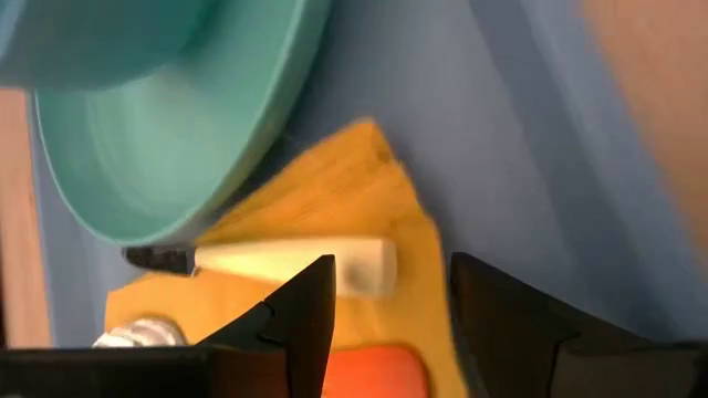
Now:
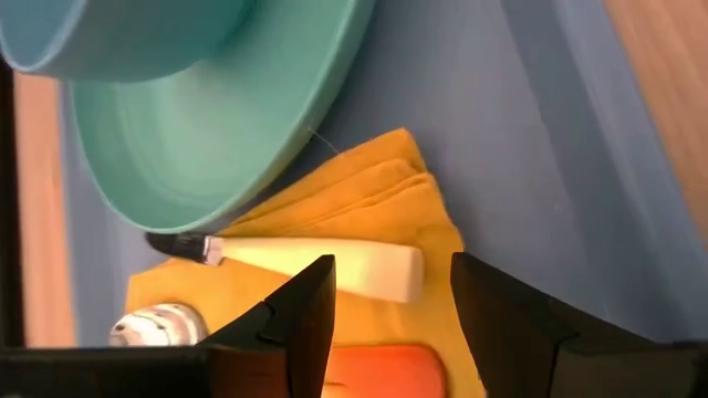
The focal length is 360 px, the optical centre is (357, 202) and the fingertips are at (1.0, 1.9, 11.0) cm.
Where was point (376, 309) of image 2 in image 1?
[353, 308]
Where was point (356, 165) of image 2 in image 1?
[324, 159]
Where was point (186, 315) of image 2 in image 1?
[165, 330]
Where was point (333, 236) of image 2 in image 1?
[307, 235]
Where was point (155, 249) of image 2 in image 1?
[132, 264]
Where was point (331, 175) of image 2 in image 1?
[300, 172]
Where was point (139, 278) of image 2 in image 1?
[117, 294]
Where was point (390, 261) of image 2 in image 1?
[364, 257]
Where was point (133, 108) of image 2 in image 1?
[102, 116]
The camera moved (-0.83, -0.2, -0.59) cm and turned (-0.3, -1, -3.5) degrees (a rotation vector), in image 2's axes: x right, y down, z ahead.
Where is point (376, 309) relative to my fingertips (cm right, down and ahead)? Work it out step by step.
Same point in image 1: (353, 308)
Lens distortion: small
With the camera's turn undone = (353, 308) rotated by (0.3, 1, 3.5) degrees = (353, 306)
Shift in x = 353 - 376 = -23 px
Pixels from centre = 353 - 357 = -4 px
Depth = (focal length · move right - pixels from centre · move ahead) / shift = (360 · (-0.83) - (-4) · (-0.59)) / (-23) = (-298.8 - 2.36) / (-23) = -301.16 / (-23) = 13.1 cm
Right of the camera = (x - centre x) · depth / focal length = (376 - 357) · 13.1 / 360 = 0.7 cm
Down from the camera = (y - centre y) · depth / focal length = (309 - 202) · 13.1 / 360 = 3.9 cm
From the fingertips = (right, down, depth) - fingertips = (0.7, 3.9, 13.1) - (1.0, 1.9, 11.0) = (-0.3, 2.0, 2.1) cm
If I closed now, would that point be between the fingertips? no
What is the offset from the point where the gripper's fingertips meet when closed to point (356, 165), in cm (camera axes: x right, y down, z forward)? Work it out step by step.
Same point in image 1: (324, 159)
Lens distortion: small
With the camera's turn undone = (324, 159) rotated by (0.3, 1, 3.5) degrees = (333, 155)
Shift in x = 333 - 356 = -23 px
Pixels from centre = 333 - 357 = -24 px
Depth = (focal length · move right - pixels from centre · move ahead) / shift = (360 · (-0.83) - (-24) · (-0.59)) / (-23) = (-298.8 - 14.16) / (-23) = -312.96 / (-23) = 13.6 cm
Right of the camera = (x - centre x) · depth / focal length = (356 - 357) · 13.6 / 360 = 0.0 cm
Down from the camera = (y - centre y) · depth / focal length = (165 - 202) · 13.6 / 360 = -1.4 cm
From the fingertips = (right, down, depth) - fingertips = (0.0, -1.4, 13.6) - (1.0, 1.9, 11.0) = (-1.0, -3.3, 2.6) cm
If I closed now, would that point be between the fingertips? no
